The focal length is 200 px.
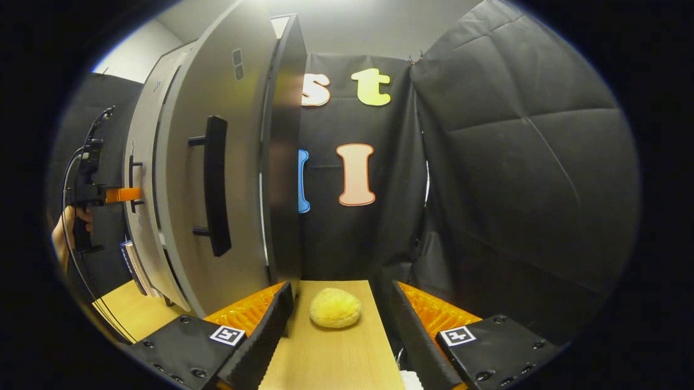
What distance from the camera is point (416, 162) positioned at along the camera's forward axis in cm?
92.1

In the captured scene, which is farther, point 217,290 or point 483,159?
point 483,159

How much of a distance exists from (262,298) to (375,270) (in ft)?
3.115

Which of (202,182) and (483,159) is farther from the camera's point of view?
(483,159)

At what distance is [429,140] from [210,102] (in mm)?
873

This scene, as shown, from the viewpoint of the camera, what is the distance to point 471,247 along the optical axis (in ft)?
1.840

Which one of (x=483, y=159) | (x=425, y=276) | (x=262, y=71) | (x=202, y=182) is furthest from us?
(x=425, y=276)

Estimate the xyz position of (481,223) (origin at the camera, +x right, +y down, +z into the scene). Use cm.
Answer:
(42.1, 9.9, 51.8)

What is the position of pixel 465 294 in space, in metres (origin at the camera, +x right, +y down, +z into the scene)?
(0.436, 0.405, 0.547)

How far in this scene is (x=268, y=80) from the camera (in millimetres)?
348

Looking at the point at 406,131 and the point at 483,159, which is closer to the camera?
the point at 483,159

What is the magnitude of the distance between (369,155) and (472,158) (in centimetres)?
48.7

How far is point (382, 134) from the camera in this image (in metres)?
0.909

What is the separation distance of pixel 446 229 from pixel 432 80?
757 millimetres

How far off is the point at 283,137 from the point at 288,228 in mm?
278

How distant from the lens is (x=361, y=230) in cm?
93.9

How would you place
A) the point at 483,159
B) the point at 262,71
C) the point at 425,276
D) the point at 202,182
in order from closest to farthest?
the point at 202,182, the point at 262,71, the point at 483,159, the point at 425,276

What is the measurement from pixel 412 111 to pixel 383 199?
0.545 metres

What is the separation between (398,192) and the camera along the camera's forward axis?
936mm

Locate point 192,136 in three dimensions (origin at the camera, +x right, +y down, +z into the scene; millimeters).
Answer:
(-156, -70, 150)

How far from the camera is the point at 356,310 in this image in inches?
20.77

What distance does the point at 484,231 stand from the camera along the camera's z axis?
0.498 m

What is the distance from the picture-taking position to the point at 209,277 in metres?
0.170
